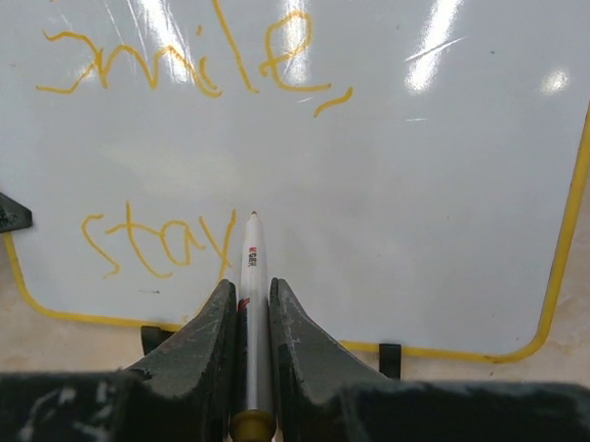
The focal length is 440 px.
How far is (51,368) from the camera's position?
319mm

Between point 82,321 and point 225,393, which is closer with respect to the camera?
point 225,393

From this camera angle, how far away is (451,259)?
0.827 feet

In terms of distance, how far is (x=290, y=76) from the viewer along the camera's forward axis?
23.2cm

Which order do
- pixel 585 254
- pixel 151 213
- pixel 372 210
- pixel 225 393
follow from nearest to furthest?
pixel 225 393 < pixel 372 210 < pixel 151 213 < pixel 585 254

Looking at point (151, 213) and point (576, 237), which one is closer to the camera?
point (151, 213)

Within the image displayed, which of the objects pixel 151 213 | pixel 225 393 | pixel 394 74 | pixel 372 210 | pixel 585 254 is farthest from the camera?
pixel 585 254

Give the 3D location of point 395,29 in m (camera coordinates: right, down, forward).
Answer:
(0.048, -0.093, 0.217)

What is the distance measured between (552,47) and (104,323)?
13.17 inches

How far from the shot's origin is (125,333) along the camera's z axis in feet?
1.078

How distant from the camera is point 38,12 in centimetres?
23.9

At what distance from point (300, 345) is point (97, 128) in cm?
22.2

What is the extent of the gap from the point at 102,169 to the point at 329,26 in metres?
0.158

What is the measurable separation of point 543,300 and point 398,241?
0.085 m

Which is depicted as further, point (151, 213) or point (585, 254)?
point (585, 254)

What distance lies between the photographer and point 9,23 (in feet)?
0.796

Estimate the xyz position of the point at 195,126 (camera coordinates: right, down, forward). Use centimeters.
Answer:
(-5.7, -5.4, 25.0)

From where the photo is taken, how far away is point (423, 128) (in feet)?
0.756

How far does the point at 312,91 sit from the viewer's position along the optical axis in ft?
0.763

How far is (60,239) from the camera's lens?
292 millimetres

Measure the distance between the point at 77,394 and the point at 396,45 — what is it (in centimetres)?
22.2

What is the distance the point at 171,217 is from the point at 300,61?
121 mm

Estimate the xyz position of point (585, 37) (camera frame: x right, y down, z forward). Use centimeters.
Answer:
(13.0, -8.2, 20.6)
